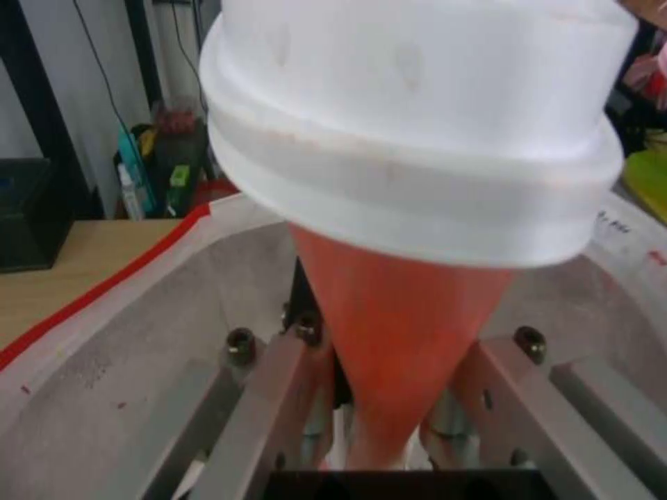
Query: how much behind point (90, 239) is point (176, 148)
Use inches. Just the number.
Result: 19
Query: Give me the depth of point (16, 264). Use inches. Just the number.
Result: 22
Query: Is point (643, 257) nearer than 13 inches to the camera or not? Return a boolean.
Result: True
Query: What is the direct line distance between point (622, 246) and point (16, 264)? Use inches. Just the number.
Result: 31
Query: What's the length of the vector from point (46, 262) to point (90, 239)? Use inches. Just the number.
Result: 3
Query: Ranking point (46, 262) and point (622, 246) by distance from the camera, which comes out farther?
Result: point (46, 262)
